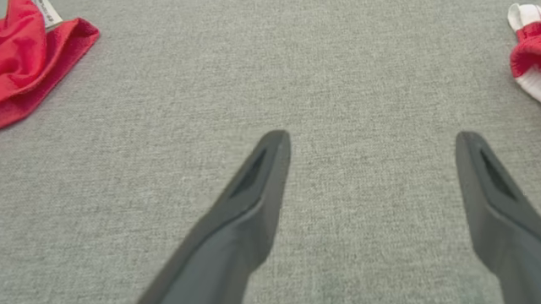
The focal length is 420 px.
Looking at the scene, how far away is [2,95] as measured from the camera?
231mm

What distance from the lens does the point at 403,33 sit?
23.0 cm

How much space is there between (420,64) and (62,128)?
18.5 cm

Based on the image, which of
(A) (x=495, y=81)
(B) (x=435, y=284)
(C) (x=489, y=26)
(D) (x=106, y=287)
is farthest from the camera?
(C) (x=489, y=26)

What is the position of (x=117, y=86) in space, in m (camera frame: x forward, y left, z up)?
(0.245, 0.082, 0.036)

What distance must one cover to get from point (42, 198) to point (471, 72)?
209 millimetres

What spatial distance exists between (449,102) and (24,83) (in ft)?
0.74

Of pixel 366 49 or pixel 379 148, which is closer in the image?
pixel 379 148

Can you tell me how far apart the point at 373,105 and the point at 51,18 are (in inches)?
9.62

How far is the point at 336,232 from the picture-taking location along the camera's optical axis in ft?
0.52

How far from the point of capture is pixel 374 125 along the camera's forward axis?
7.36 inches

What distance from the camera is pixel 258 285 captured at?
0.15 metres

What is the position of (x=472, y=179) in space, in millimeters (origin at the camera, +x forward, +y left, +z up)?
(84, -44, -6)

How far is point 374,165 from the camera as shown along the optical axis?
17.3cm

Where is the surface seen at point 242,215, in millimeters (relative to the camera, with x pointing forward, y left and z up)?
(79, 5, -12)

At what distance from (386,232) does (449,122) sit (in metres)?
0.06

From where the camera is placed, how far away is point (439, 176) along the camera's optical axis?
16.3cm

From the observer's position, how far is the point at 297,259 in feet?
0.51

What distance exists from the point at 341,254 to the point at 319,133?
0.06m

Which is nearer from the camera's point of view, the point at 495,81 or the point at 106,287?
the point at 106,287

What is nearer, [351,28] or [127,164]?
[127,164]

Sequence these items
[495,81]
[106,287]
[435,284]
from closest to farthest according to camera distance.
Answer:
[435,284] < [106,287] < [495,81]

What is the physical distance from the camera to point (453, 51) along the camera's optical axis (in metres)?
0.21
